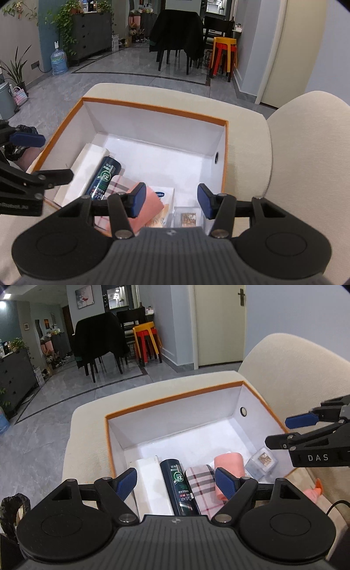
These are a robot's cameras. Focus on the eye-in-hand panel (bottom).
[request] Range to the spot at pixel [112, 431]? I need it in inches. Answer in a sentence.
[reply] The distance between the lens and the spot at pixel [112, 431] is 11.8 inches.
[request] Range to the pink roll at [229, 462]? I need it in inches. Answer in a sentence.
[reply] The distance between the lens and the pink roll at [229, 462] is 10.5 inches.
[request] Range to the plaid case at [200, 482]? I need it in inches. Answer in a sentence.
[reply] The distance between the lens and the plaid case at [200, 482] is 11.0 inches.
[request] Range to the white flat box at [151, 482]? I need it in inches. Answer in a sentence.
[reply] The distance between the lens and the white flat box at [151, 482] is 11.1 inches.
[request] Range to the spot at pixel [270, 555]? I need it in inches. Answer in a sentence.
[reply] The distance between the lens and the spot at pixel [270, 555] is 1.4 inches.
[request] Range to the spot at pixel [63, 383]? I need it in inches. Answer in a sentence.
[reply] The distance between the lens and the spot at pixel [63, 383] is 84.5 inches.
